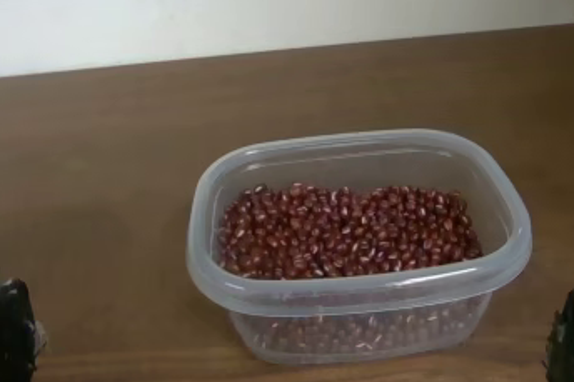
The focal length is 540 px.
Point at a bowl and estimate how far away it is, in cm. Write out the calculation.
Location: (322, 321)
Endpoints: (187, 262), (529, 231)
Size in the image = sqrt((529 - 187)^2 + (262 - 231)^2) = 343 px
Physical size: about 15.4 cm
Depth = focal length * physical size / size in the image = 540 * 15.4 / 343 = 24.2 cm
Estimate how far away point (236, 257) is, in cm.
26.6
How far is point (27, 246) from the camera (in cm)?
36.6
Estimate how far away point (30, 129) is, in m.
0.509
